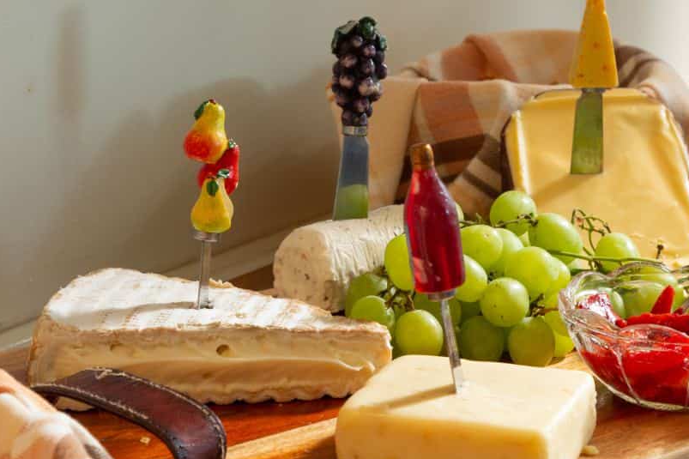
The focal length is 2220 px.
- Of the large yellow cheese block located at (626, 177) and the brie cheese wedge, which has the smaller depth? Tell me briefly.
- The brie cheese wedge is closest.
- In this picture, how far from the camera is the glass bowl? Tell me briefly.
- Roughly 99.8 centimeters from the viewpoint.
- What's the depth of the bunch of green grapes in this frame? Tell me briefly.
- Close to 108.9 centimeters.
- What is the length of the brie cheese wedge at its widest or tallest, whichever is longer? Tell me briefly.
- around 16.5 centimeters
